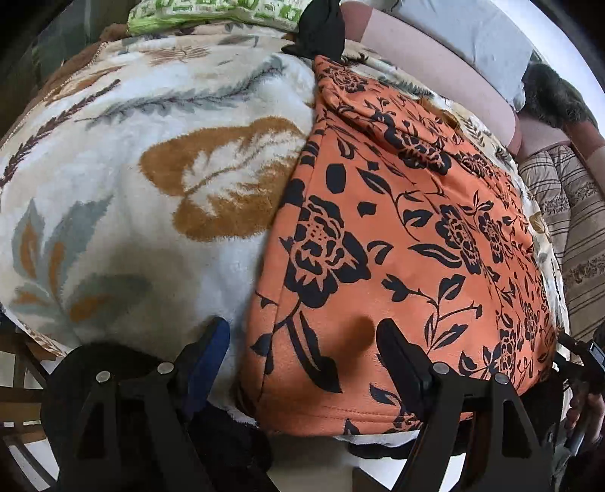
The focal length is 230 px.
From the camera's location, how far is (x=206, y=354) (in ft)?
0.26

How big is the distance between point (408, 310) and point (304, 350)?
0.07 m

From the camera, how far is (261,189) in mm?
141

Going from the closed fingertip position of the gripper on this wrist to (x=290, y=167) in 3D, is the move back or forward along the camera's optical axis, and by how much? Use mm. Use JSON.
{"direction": "forward", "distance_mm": 24}

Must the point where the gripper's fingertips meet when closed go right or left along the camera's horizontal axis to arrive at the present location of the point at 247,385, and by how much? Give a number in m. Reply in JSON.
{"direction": "left", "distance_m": 0.026}

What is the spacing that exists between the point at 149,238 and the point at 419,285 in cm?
17.2

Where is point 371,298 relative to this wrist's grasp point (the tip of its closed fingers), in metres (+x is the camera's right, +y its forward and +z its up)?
(0.042, 0.001, 0.012)

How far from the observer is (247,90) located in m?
0.19

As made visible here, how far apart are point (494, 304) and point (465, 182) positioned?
0.14 m

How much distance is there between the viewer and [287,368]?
4.13 inches

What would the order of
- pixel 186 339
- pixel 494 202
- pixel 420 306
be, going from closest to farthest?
1. pixel 186 339
2. pixel 420 306
3. pixel 494 202

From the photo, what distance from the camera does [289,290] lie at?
0.391 ft

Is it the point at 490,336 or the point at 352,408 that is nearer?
the point at 352,408

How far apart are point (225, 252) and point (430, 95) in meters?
0.66

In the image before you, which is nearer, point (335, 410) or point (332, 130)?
point (335, 410)

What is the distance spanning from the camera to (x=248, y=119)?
173mm

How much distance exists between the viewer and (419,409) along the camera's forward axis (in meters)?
0.06

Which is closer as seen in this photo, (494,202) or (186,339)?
(186,339)

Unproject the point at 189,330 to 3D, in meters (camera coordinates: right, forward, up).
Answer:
(-0.057, 0.104, -0.035)

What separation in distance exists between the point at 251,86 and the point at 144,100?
0.385ft

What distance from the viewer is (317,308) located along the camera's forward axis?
121 millimetres

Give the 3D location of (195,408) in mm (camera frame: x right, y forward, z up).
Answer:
(-37, 64, -52)

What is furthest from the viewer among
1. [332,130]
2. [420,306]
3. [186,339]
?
[332,130]

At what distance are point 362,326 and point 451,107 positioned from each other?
705mm

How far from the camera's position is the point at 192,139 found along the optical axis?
14.6cm

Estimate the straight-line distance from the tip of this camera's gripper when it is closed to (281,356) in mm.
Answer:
29

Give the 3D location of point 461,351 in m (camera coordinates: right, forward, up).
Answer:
(0.121, 0.135, -0.069)
